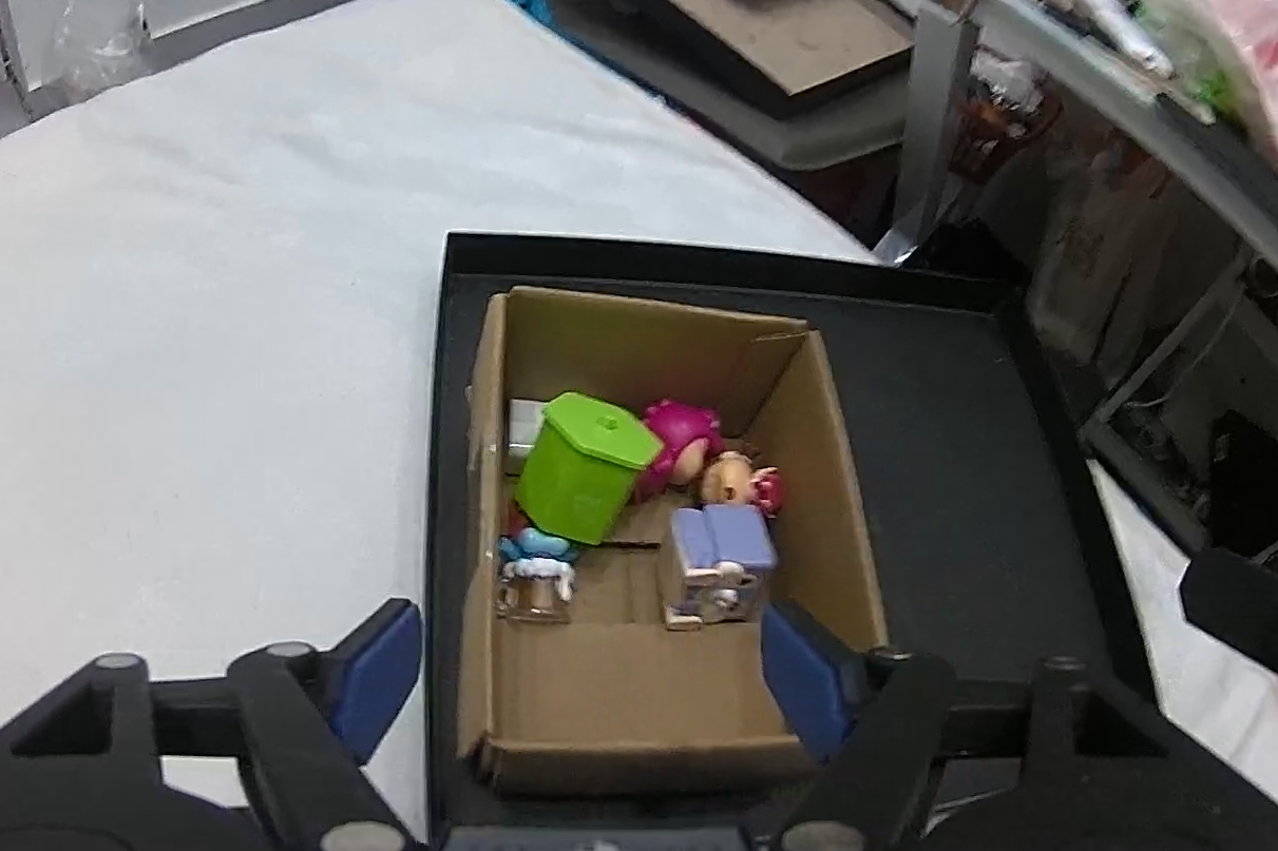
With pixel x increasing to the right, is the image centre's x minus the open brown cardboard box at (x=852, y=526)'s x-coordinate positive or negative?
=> negative
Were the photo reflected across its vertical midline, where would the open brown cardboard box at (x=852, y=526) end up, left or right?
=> left
